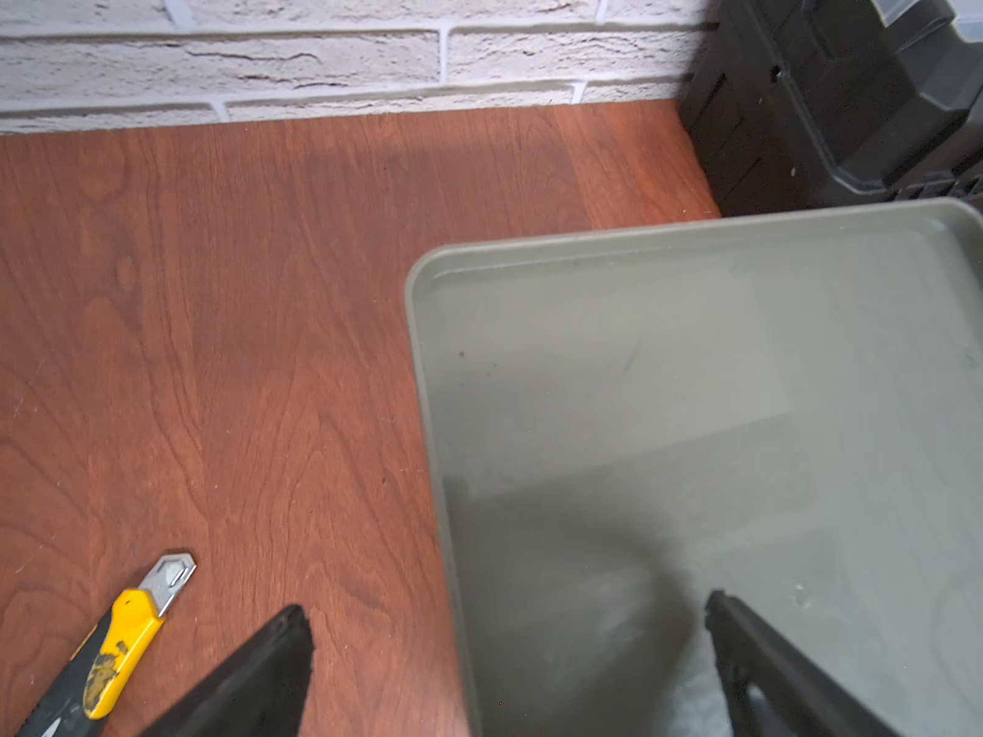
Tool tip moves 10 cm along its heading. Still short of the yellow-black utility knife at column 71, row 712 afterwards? No.
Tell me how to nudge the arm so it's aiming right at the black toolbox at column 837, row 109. Right by 22.3 cm, up by 11.6 cm.
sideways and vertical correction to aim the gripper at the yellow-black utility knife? Left by 23.9 cm, down by 16.2 cm.
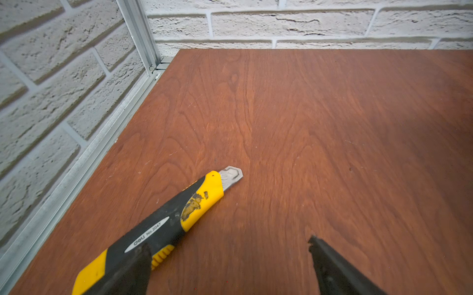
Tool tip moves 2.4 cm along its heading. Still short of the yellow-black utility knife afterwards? Yes.
